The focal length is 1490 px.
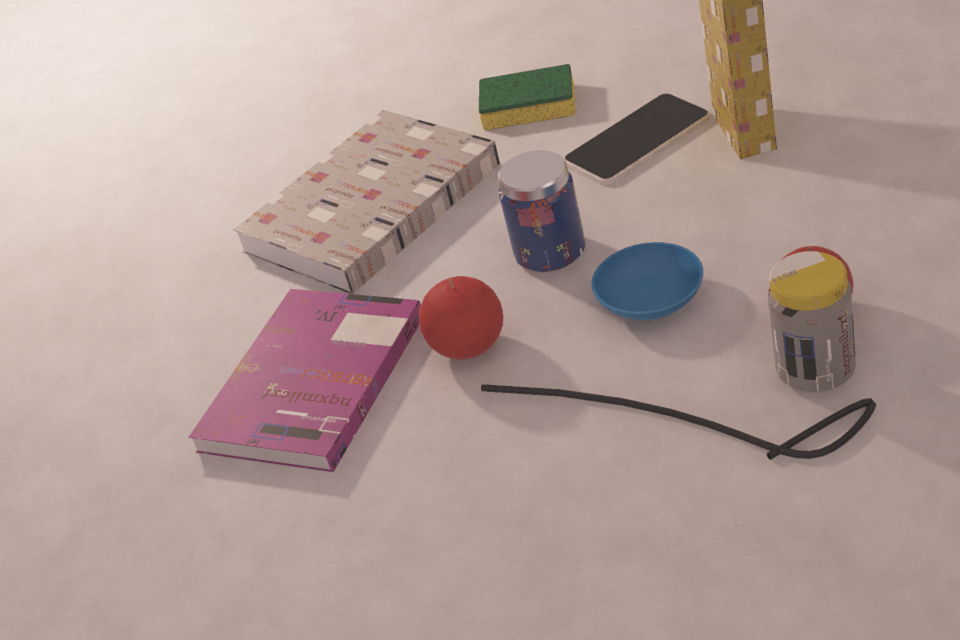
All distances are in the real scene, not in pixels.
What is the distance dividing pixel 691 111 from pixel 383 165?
1.122 ft

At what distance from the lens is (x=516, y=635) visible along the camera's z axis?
3.763ft

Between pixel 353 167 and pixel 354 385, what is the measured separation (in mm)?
351

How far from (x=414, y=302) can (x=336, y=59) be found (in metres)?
0.564

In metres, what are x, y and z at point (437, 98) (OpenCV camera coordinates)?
(-0.051, -0.264, 1.782)

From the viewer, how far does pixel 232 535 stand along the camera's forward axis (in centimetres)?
129.3

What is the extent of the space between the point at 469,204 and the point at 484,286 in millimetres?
237

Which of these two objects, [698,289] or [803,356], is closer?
[803,356]

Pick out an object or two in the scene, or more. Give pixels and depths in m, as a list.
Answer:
- bowl [647,280]: 1.435 m
- book [308,379]: 1.400 m

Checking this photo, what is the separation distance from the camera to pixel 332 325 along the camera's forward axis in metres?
1.455

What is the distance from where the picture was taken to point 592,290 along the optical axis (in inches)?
55.23

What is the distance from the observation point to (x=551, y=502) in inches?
49.02

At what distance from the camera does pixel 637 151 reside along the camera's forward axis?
159.7 centimetres

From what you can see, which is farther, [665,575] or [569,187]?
[569,187]

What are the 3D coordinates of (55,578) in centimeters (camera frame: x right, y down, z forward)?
(-36.8, 22.4, 129.7)

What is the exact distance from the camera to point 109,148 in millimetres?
1853

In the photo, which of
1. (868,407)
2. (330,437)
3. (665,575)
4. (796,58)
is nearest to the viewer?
(665,575)

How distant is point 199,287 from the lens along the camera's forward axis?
62.44 inches
